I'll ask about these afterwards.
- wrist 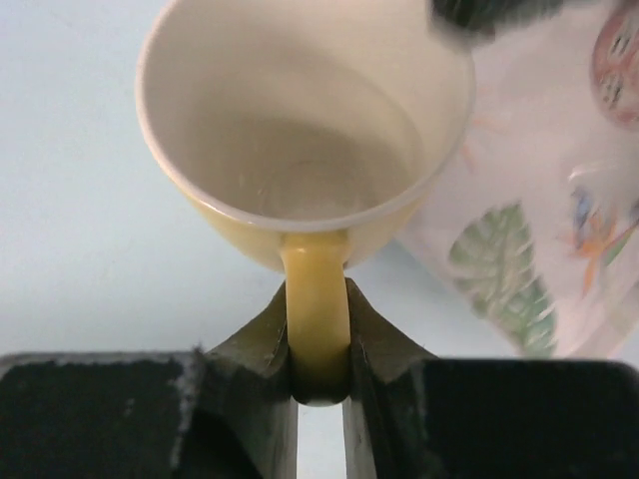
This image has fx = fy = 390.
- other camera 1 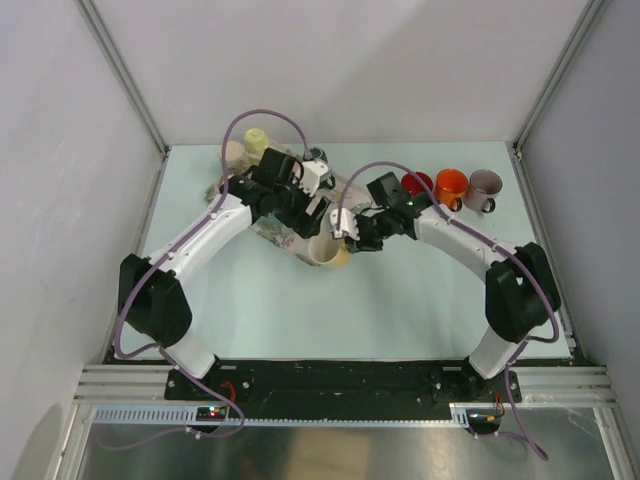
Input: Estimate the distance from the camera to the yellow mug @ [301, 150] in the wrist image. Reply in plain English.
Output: The camera is separated from the yellow mug @ [301, 150] in the wrist image by 16.8cm.
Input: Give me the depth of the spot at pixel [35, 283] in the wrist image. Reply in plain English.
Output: The spot at pixel [35, 283] in the wrist image is at a depth of 22.7cm.
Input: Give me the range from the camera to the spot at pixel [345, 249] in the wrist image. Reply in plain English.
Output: The z-distance from the camera to the spot at pixel [345, 249] in the wrist image is 9.9cm.
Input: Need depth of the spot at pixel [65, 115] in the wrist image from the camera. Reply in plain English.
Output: The scene depth at the spot at pixel [65, 115] in the wrist image is 21.8cm.
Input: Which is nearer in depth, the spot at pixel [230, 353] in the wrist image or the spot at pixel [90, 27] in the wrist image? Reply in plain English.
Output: In the comparison between the spot at pixel [230, 353] in the wrist image and the spot at pixel [90, 27] in the wrist image, the closer to the camera is the spot at pixel [230, 353] in the wrist image.
